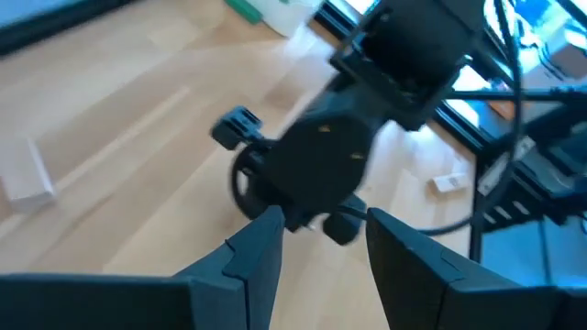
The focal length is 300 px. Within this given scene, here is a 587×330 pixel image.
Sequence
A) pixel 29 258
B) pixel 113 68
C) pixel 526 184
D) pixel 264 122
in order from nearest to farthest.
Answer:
pixel 29 258, pixel 113 68, pixel 264 122, pixel 526 184

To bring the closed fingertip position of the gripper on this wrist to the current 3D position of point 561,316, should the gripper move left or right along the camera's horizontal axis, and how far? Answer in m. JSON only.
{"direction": "right", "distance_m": 0.022}

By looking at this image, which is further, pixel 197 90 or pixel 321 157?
pixel 197 90

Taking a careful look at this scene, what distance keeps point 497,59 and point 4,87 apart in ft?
3.725

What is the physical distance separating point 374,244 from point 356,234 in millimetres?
214

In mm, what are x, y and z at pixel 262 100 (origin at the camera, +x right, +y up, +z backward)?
(-56, 113, -494)

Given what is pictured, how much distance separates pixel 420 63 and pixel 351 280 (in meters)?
0.309

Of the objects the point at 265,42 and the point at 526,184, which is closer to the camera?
the point at 265,42

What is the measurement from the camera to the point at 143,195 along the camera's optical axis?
33.8cm

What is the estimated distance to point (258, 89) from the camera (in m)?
0.502

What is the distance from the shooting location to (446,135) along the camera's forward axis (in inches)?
28.78

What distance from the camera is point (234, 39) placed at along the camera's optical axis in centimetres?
53.2

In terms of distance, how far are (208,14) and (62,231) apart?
1.390 ft

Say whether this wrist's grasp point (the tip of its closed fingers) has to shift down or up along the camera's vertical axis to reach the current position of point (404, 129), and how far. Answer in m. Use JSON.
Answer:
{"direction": "up", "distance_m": 0.047}

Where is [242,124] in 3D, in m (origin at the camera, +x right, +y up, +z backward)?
(-0.054, 0.044, -0.300)

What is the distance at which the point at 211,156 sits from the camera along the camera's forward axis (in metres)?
0.402

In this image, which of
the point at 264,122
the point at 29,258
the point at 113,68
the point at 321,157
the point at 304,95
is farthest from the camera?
the point at 304,95

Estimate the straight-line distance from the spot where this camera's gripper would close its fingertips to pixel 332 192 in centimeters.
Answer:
8.1

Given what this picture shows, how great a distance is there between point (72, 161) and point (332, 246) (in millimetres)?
334

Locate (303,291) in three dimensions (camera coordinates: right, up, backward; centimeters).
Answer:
(0.9, -15.5, -37.4)

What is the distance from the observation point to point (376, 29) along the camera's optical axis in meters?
0.207

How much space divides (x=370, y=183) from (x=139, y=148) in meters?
0.362

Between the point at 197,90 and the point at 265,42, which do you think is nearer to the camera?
the point at 197,90

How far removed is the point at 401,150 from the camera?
2.002 feet

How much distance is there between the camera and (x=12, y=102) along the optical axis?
31.8cm

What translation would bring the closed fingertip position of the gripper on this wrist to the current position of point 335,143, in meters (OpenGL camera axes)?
(0.013, 0.034, -0.065)

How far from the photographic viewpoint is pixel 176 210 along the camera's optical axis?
0.348 m
